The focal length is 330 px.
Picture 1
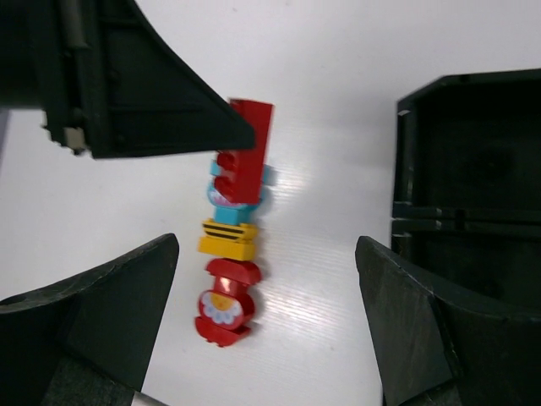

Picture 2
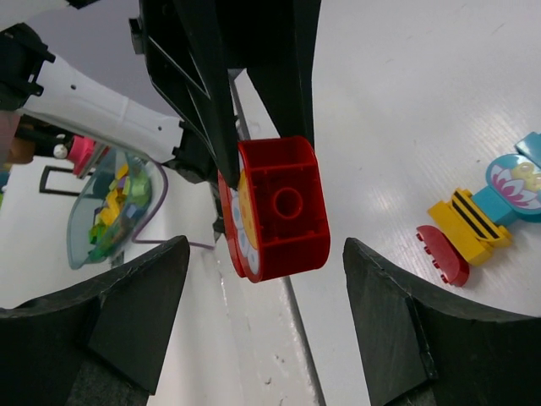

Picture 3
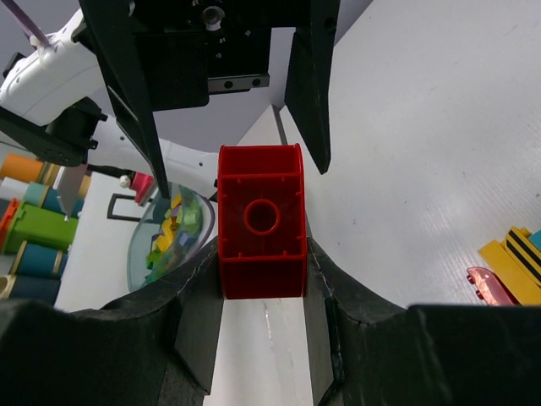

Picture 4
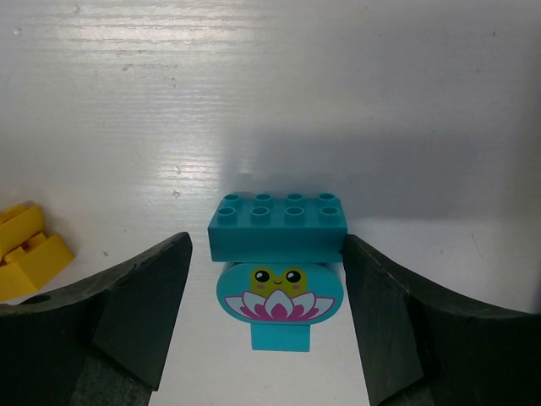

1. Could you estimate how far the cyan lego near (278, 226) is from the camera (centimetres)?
Roughly 15.2 cm from the viewpoint.
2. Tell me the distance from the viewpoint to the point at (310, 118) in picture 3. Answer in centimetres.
The point at (310, 118) in picture 3 sits about 20.1 cm away.
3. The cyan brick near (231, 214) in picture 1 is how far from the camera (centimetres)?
About 39.6 cm from the camera.
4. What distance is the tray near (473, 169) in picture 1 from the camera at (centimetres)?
Its depth is about 32.7 cm.
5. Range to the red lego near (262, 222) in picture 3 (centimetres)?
12.2 cm or so.
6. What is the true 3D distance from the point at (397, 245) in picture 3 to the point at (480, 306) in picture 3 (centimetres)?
My estimate is 40.9 cm.
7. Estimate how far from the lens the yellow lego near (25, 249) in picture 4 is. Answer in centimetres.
Maybe 18.1 cm.
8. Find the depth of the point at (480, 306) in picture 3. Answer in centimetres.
Somewhere near 3.4 cm.
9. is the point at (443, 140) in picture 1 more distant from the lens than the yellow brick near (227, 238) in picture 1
no
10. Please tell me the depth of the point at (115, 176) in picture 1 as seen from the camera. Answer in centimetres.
Roughly 52.1 cm from the viewpoint.
